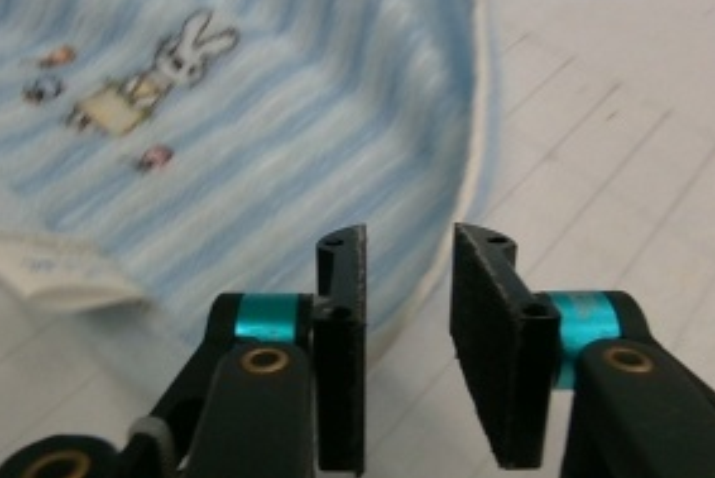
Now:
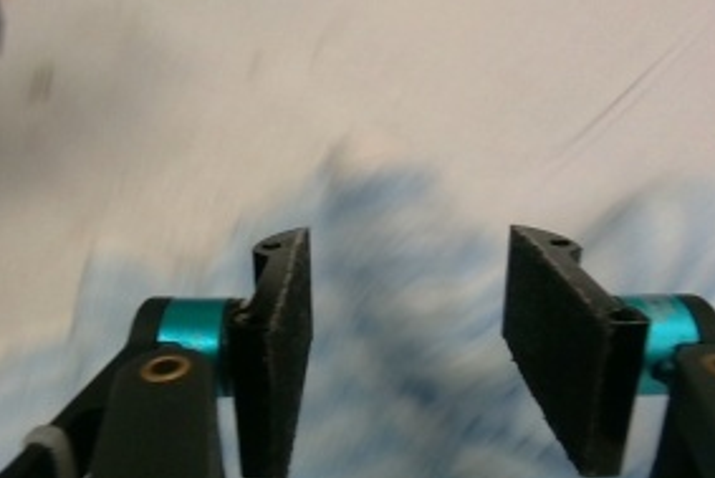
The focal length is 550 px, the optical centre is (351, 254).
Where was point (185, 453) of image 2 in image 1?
on the gripper
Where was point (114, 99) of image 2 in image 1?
out of view
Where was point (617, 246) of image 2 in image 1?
[618, 28]
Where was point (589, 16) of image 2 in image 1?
out of view
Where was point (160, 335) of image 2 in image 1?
on the gripper
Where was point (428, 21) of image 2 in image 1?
out of view
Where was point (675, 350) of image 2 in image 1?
on the gripper
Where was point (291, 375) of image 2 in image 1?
on the gripper
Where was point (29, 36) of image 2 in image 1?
out of view
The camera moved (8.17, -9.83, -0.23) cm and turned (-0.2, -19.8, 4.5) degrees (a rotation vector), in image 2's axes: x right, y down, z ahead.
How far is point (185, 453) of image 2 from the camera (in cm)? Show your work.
In image 1: it moves with the camera, so can't triangulate
Estimated depth ≈ 5.5 cm
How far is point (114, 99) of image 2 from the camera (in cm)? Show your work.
In image 1: out of view, so can't triangulate
Estimated depth ≈ 30.4 cm
